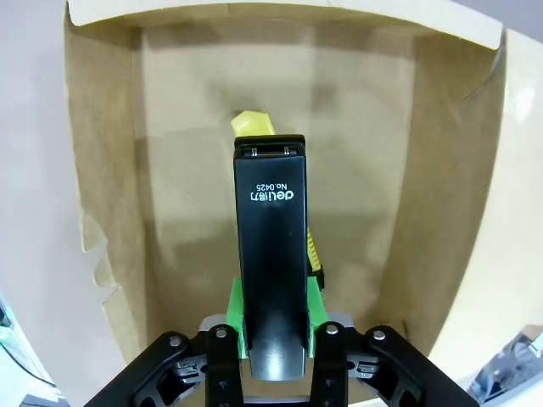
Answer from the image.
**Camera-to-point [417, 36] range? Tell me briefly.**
Point [417, 36] sits about 0.161m away.

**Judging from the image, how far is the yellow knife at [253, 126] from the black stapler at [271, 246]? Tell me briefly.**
Just about 0.088m.

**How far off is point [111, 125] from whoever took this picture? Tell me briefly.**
About 0.135m.

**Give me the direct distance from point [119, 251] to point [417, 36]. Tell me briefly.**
Roughly 0.219m.

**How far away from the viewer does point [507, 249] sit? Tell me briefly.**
That's 0.138m.

